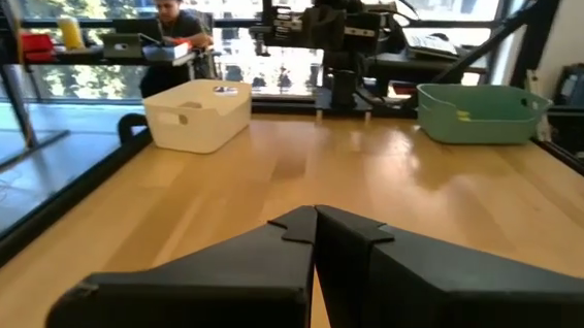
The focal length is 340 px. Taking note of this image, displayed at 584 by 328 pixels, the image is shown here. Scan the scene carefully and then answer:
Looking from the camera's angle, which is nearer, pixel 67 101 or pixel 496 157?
pixel 496 157

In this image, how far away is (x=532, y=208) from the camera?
0.437 m

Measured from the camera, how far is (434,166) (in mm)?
542

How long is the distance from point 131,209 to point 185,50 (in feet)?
6.086

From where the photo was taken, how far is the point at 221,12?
301.4 centimetres

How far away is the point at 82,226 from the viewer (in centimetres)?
39.2

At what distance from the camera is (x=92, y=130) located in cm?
311.2

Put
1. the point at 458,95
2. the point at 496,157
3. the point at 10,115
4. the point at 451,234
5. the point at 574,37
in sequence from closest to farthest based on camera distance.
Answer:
the point at 451,234 → the point at 496,157 → the point at 458,95 → the point at 574,37 → the point at 10,115

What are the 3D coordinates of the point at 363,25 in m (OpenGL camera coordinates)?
(0.129, 0.251, -0.605)

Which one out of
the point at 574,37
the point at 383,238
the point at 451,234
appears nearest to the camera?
the point at 383,238

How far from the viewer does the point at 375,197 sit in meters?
0.458

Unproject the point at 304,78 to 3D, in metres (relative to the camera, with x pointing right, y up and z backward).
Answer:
(0.114, 0.776, -3.047)

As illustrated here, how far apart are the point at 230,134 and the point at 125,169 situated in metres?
0.195

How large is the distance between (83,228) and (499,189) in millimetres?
553

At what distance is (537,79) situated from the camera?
678mm

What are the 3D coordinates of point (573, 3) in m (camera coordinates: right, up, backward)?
(2.145, 1.226, -2.578)

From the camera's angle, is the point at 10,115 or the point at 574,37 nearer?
the point at 574,37

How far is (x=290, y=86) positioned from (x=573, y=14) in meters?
2.286

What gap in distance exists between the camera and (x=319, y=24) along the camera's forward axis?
567 millimetres

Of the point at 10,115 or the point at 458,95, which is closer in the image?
the point at 458,95

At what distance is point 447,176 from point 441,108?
158mm

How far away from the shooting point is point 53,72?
349.3 cm

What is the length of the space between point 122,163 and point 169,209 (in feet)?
0.572
